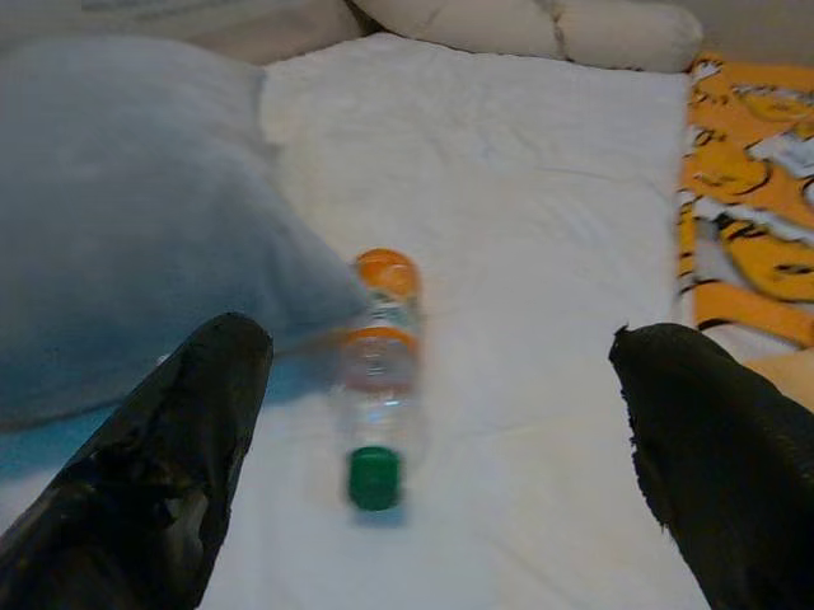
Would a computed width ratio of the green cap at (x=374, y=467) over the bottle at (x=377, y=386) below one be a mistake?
no

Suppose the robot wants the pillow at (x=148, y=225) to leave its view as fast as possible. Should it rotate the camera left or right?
right

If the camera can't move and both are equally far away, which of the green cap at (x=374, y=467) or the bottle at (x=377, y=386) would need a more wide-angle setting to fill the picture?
the bottle

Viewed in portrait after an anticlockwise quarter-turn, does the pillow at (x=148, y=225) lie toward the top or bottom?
bottom

